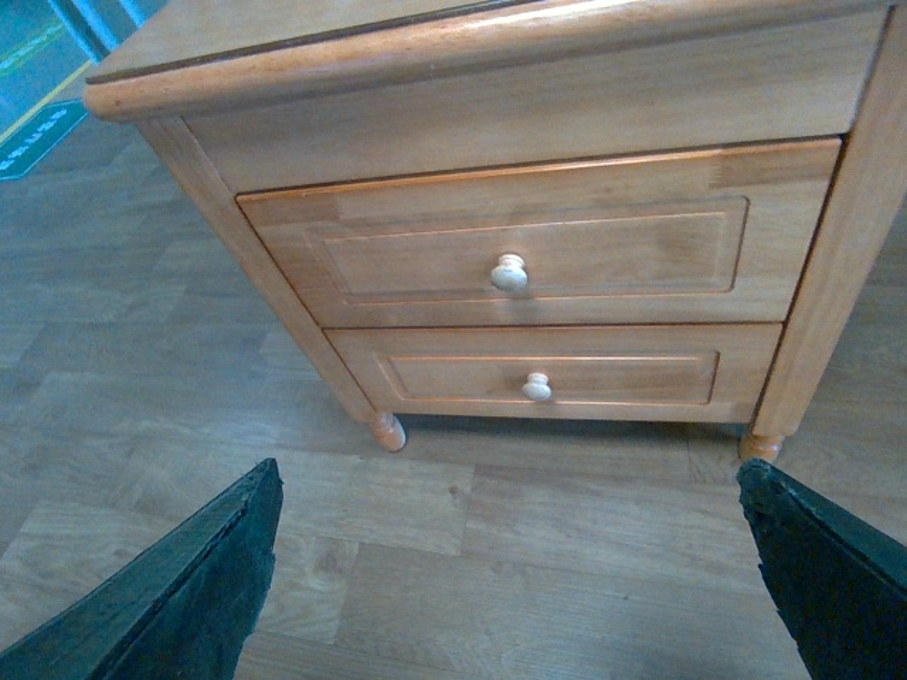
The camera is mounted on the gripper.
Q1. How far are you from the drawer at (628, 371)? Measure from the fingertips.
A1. approx. 40.1 cm

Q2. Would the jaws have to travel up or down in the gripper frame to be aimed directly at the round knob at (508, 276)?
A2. down

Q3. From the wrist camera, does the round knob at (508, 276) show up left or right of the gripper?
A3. right

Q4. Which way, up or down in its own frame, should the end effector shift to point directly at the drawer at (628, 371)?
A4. down

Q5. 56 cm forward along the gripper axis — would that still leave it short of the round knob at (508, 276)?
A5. nope

